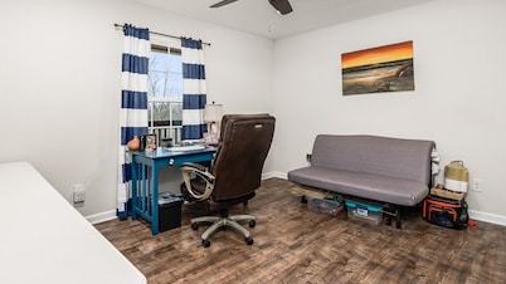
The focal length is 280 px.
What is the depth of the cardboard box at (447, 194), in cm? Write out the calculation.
Opposite edges: (431, 189), (465, 199)
True size ≈ 36.5 cm
Size in pixels = √((465 − 431)² + (199 − 189)²) = 35 px
Distance = focal length × true size / size in pixels = 280 × 36.5 / 35 = 292.0 cm
